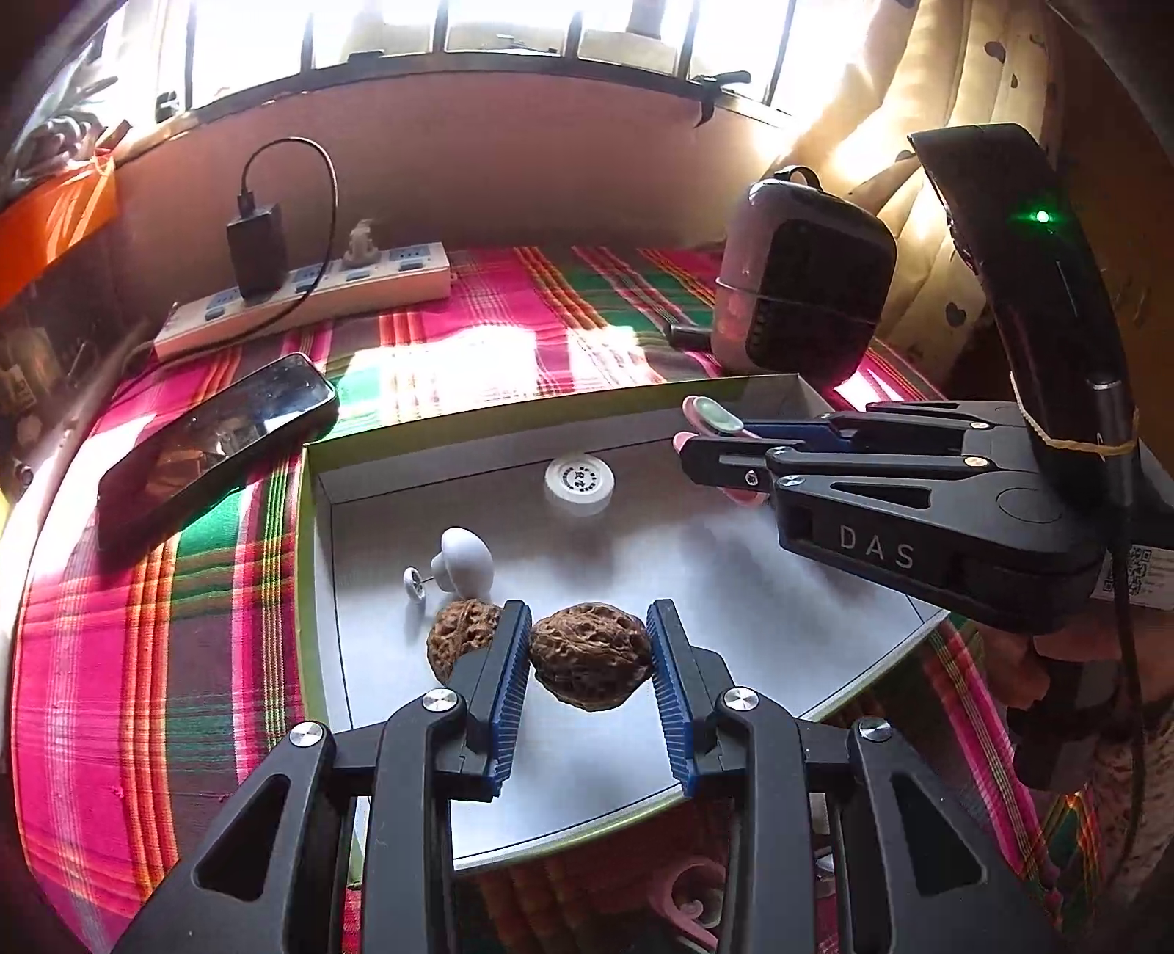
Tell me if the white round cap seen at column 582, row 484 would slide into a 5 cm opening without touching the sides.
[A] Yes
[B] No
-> A
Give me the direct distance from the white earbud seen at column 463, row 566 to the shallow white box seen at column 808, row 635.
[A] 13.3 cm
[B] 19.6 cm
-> A
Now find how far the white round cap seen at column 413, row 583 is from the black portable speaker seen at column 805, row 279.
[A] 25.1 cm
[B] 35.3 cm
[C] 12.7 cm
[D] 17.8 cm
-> A
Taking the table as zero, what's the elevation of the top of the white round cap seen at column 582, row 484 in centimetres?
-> 2.1 cm.
